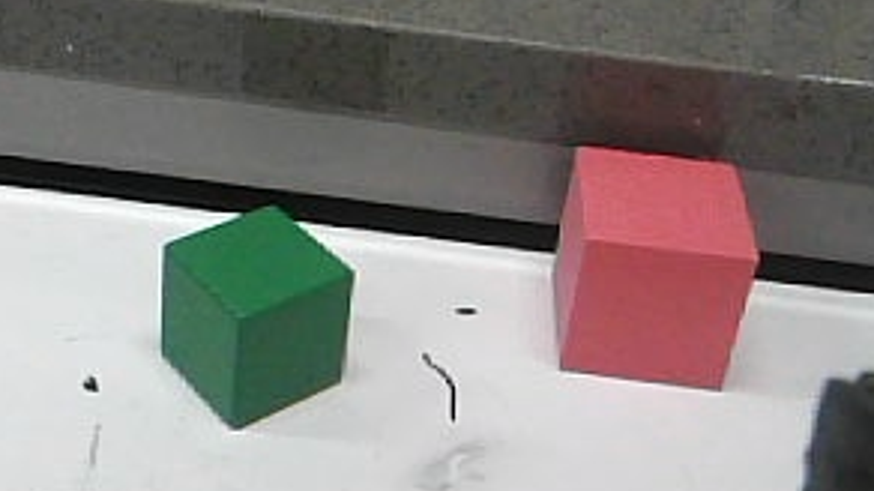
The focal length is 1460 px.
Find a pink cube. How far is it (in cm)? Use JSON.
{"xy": [659, 238], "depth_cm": 51.2}
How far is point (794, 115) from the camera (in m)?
0.557
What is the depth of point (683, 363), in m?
0.531
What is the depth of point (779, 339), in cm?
56.5
